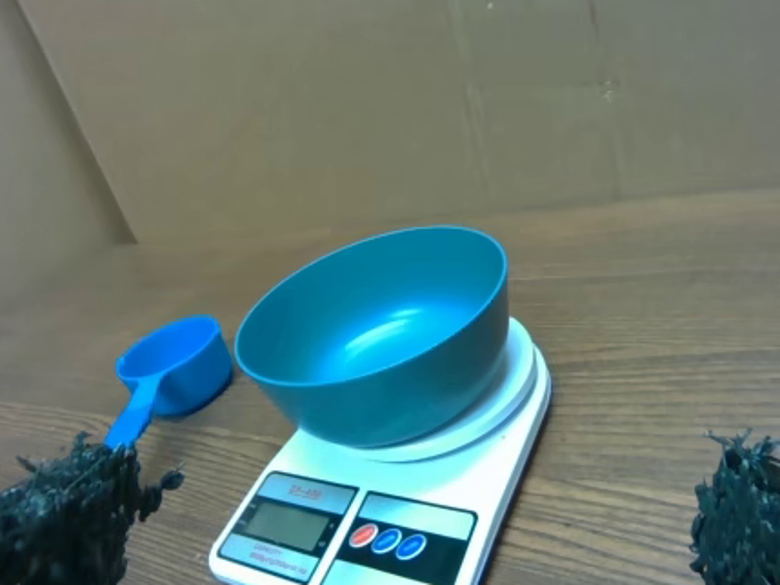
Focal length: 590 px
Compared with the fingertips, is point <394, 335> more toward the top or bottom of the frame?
top

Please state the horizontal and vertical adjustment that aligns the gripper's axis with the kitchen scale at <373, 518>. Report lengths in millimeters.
left: 29 millimeters / down: 180 millimeters

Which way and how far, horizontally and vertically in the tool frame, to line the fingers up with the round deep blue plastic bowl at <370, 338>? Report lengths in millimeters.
left: 43 millimeters / down: 154 millimeters

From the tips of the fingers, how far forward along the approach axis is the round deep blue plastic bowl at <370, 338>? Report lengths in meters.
0.29 meters

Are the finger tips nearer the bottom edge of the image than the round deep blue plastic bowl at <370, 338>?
yes

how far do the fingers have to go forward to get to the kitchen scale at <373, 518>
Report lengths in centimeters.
15 centimeters

